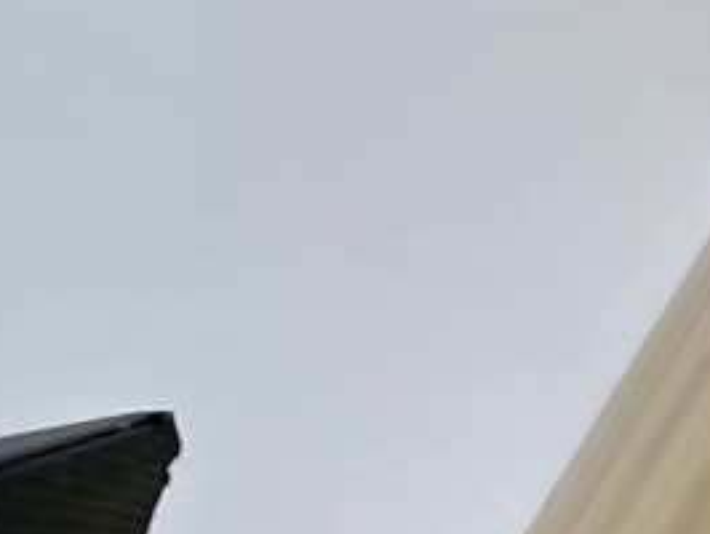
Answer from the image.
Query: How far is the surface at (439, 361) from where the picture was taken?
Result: Maybe 67.6 centimetres.
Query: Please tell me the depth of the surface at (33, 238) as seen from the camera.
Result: It's 69.2 centimetres away.
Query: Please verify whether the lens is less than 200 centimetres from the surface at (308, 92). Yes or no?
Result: yes
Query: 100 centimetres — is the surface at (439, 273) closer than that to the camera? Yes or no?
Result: yes
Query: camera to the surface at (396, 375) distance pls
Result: 67.7 centimetres.
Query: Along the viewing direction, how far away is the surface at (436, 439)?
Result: The depth is 67.1 centimetres.
